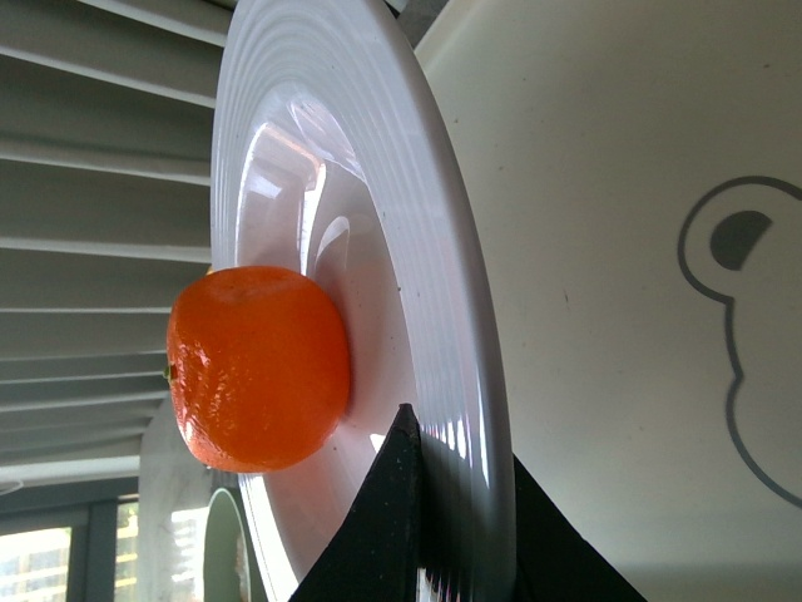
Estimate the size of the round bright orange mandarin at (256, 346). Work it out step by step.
Physical size ≈ 6.5 cm
Edge pixels: (249, 267), (269, 469)
Size in pixels = √((269 - 249)² + (469 - 267)²) = 203 px
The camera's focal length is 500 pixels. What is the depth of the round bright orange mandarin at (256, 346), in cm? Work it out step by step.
Depth = focal length × physical size / size in pixels = 500 × 6.5 / 203 = 16.0 cm
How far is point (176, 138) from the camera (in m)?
0.40
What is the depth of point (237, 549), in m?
0.42
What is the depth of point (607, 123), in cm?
17.6
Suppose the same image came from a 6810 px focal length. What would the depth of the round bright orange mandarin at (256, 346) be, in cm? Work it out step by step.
Depth = focal length × physical size / size in pixels = 6810 × 6.5 / 203 = 218.1 cm
